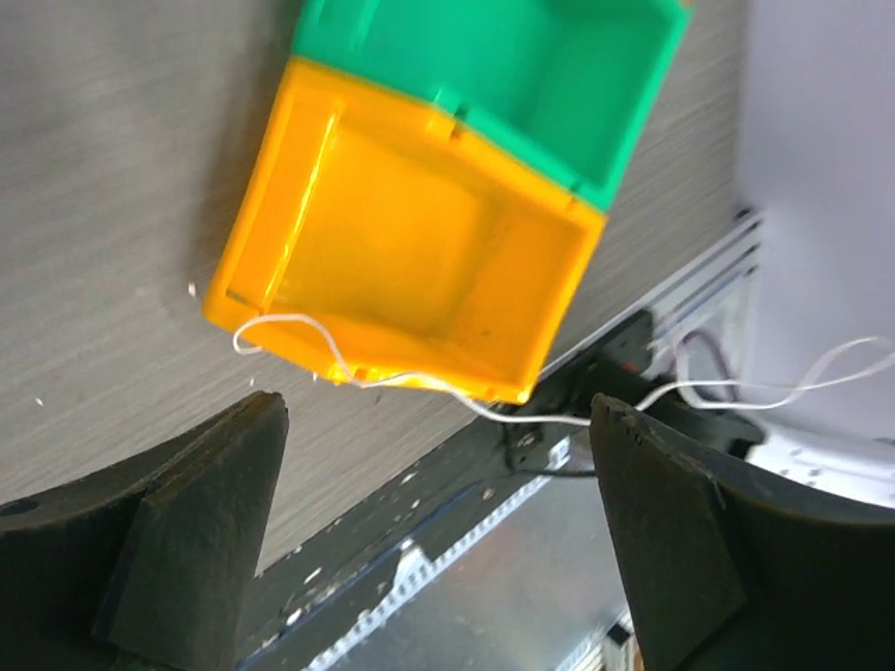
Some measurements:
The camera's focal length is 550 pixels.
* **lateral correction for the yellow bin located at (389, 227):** left
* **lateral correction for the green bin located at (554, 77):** right
